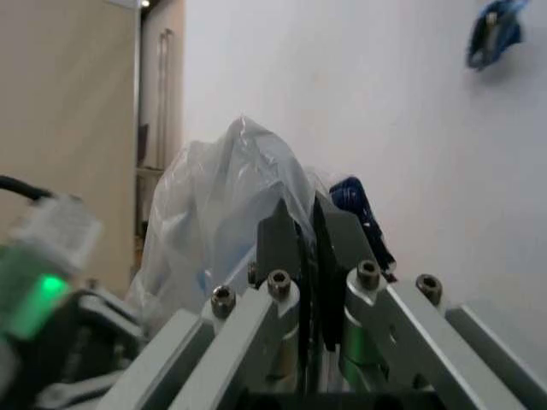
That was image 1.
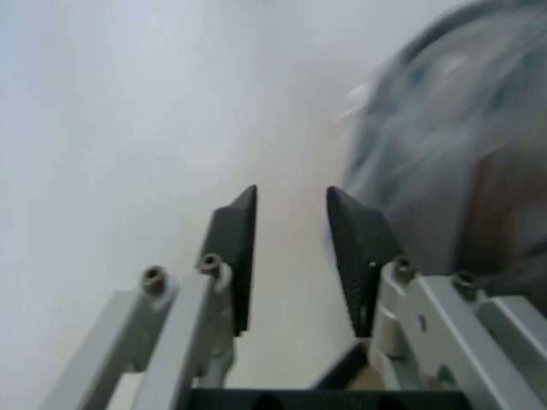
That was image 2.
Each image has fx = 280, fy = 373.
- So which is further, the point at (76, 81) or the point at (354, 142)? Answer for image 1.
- The point at (76, 81).
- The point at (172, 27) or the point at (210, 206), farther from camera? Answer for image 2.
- The point at (210, 206).
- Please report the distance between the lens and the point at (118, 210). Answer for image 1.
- ~1.874 meters.
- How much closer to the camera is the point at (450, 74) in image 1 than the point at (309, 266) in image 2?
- 0.119 meters.
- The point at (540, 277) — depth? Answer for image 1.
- ~0.326 meters.
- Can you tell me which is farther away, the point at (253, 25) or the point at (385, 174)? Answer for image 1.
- The point at (253, 25).
